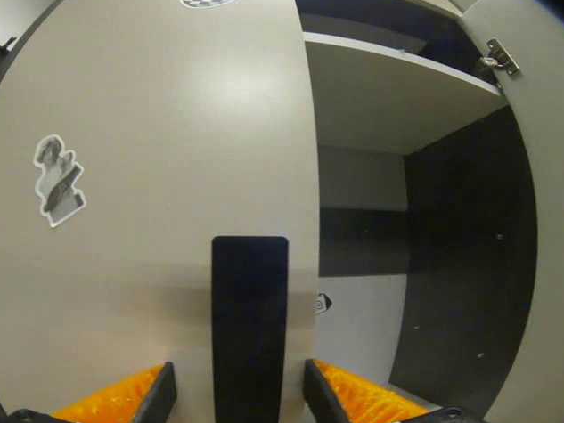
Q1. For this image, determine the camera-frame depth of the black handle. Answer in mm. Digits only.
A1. 97

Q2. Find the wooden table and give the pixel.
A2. No wooden table in this image.

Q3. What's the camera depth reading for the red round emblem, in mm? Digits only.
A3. No red round emblem in this image.

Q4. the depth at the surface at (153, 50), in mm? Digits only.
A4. 143

